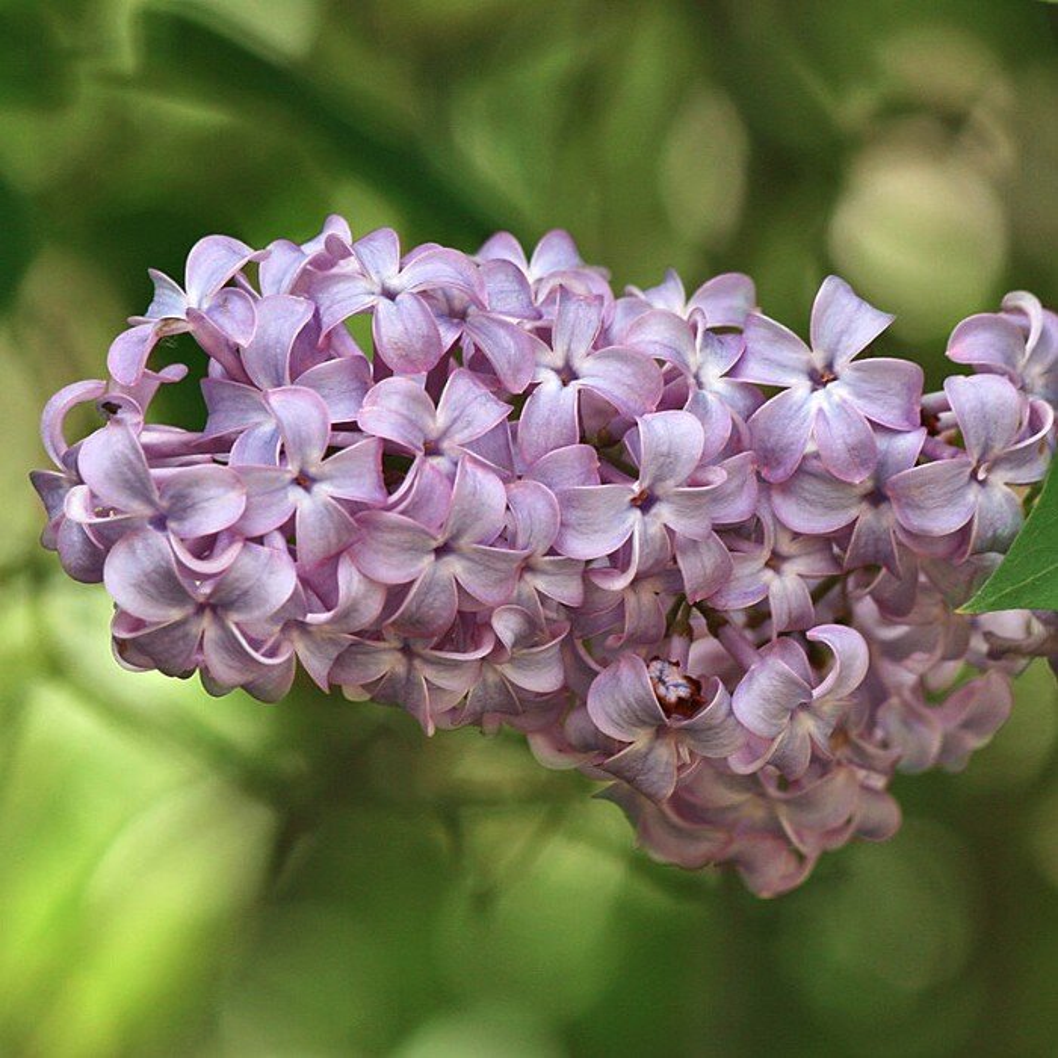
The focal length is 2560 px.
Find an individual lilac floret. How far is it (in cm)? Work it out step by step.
Location: (827, 387)
Endpoints: (785, 479), (842, 280)
Apparent size = √((842 - 785)² + (479 - 280)²) = 207 px
Actual size ≈ 1.8 cm
Distance from the camera = focal length · actual size / apparent size = 2560 · 1.8 / 207 = 22.3 cm
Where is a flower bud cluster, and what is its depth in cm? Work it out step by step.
Location: (578, 520)
Endpoints: (49, 422), (1046, 626)
Apparent size = √((1046 - 49)² + (626 - 422)²) = 1018 px
Actual size ≈ 8.9 cm
Distance from the camera = focal length · actual size / apparent size = 2560 · 8.9 / 1018 = 22.4 cm
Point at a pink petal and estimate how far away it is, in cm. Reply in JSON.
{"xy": [783, 431], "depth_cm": 22.2}
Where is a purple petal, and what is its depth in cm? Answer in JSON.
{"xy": [844, 322], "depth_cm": 22.6}
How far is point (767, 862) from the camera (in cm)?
26.0
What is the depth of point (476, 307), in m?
0.22
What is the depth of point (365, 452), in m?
0.21
